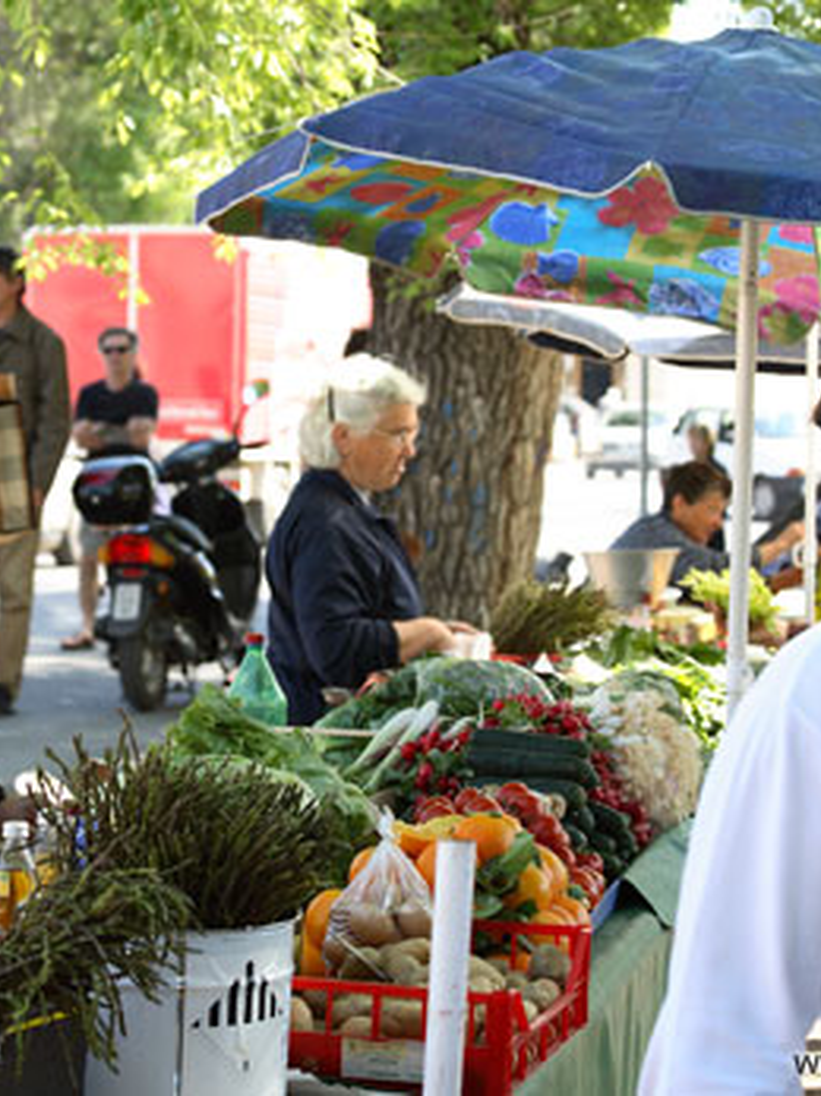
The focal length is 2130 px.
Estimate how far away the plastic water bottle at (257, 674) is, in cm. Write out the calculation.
Opposite edges: (248, 633), (283, 726)
True span ≈ 24.9 cm
Apparent span = √((283 - 248)² + (726 - 633)²) = 99 px
Distance from the camera = focal length · true span / apparent span = 2130 · 24.9 / 99 = 535.7 cm
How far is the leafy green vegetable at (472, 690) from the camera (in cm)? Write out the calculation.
Opposite edges: (413, 688), (550, 690)
True span ≈ 34.1 cm
Apparent span = √((550 - 413)² + (690 - 688)²) = 137 px
Distance from the camera = focal length · true span / apparent span = 2130 · 34.1 / 137 = 530.2 cm
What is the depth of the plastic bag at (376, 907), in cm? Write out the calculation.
Opposite edges: (386, 813), (366, 978)
True span ≈ 26.1 cm
Apparent span = √((386 - 366)² + (978 - 813)²) = 166 px
Distance from the camera = focal length · true span / apparent span = 2130 · 26.1 / 166 = 334.9 cm
